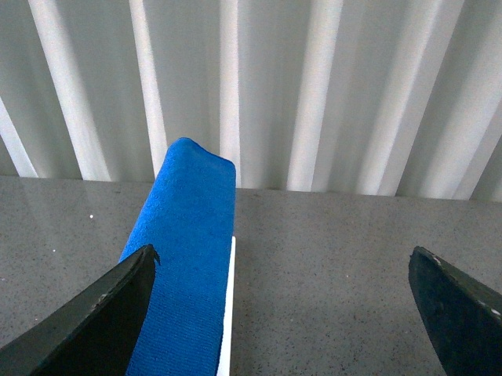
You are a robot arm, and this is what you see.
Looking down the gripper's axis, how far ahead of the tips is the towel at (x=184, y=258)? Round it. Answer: 12 cm
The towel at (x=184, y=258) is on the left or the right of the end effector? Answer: left
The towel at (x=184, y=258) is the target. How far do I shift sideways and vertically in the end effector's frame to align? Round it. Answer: left: 6 cm, then down: 10 cm
